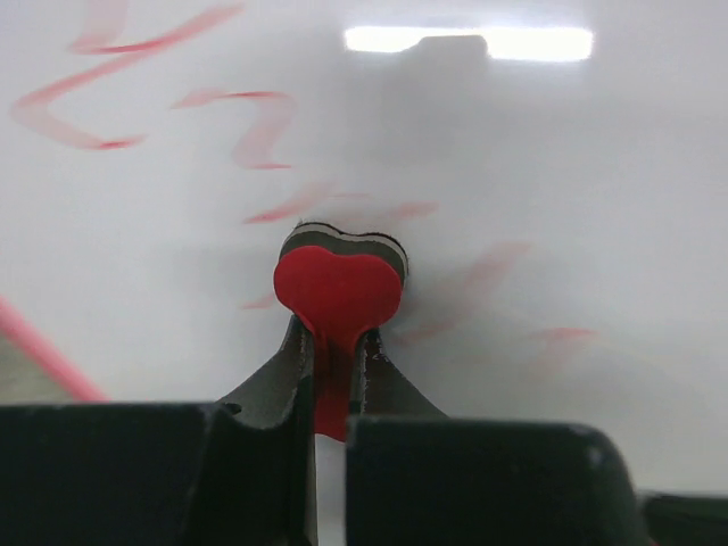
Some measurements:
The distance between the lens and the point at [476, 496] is 1.5in.
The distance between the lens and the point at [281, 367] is 4.3in.
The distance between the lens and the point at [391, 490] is 1.5in.
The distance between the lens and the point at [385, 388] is 3.8in.
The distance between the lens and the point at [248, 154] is 5.4in.
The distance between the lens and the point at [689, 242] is 5.0in.
